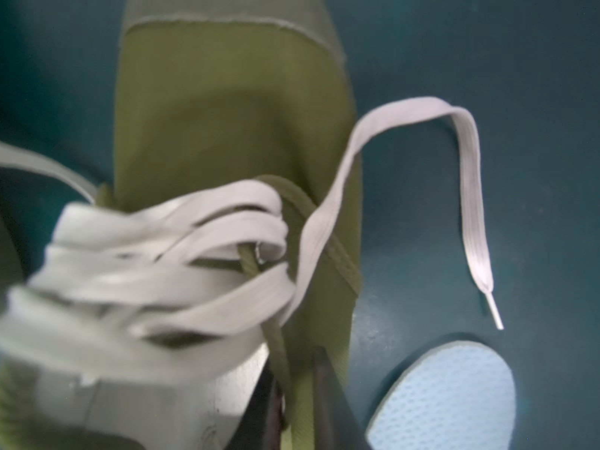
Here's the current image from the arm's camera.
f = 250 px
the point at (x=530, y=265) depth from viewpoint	152 millimeters
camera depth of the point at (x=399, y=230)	148 millimeters
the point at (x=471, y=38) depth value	135 millimeters
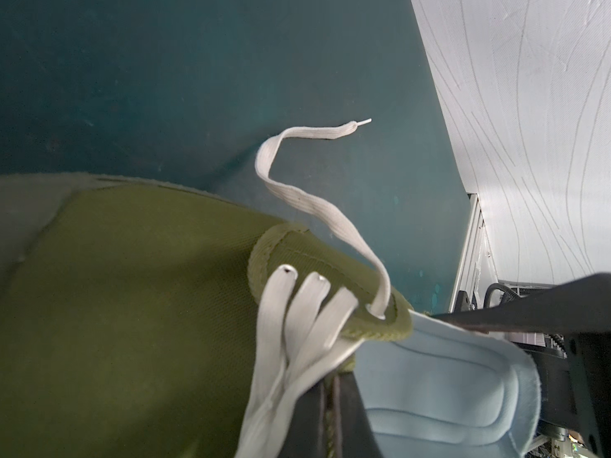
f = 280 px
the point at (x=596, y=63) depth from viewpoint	315 millimeters
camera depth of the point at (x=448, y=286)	410 millimeters
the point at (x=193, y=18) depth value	137 millimeters
